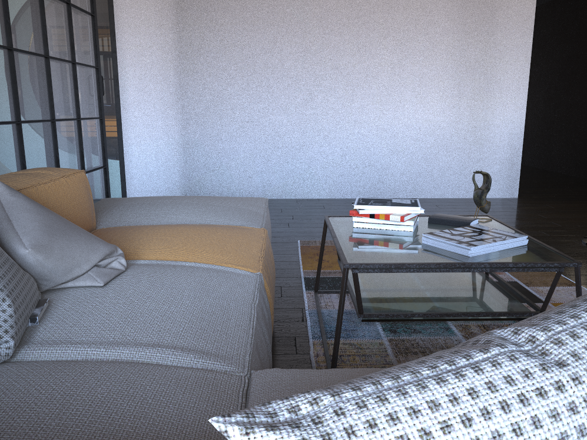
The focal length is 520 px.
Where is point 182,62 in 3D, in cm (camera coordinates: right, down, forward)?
(-106, -150, 497)

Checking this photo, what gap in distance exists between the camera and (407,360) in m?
1.85

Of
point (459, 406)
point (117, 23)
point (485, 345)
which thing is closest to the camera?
point (459, 406)

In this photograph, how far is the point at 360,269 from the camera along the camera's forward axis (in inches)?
65.7

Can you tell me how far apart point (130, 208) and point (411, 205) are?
55.0 inches

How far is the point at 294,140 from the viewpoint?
5140 millimetres

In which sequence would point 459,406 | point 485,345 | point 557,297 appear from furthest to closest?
1. point 557,297
2. point 485,345
3. point 459,406

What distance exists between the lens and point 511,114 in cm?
513

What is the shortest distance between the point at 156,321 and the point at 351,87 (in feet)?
13.9

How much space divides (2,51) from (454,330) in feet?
8.34

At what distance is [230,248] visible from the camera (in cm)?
190

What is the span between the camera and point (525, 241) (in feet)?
6.11

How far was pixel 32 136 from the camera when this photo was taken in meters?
2.94

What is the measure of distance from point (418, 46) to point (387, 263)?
3897 mm

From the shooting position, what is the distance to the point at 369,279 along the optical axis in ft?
7.08

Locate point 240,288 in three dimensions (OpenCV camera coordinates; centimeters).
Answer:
(-15, 20, 152)

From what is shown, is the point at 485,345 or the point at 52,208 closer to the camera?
the point at 485,345

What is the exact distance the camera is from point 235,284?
60.7 inches

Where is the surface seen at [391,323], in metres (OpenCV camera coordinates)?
(0.41, 0.43, 2.17)

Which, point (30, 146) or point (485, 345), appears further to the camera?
point (30, 146)

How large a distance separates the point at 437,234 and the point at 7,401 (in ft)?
4.79

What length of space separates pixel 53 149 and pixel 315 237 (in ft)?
5.85

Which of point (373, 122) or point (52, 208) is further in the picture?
point (373, 122)
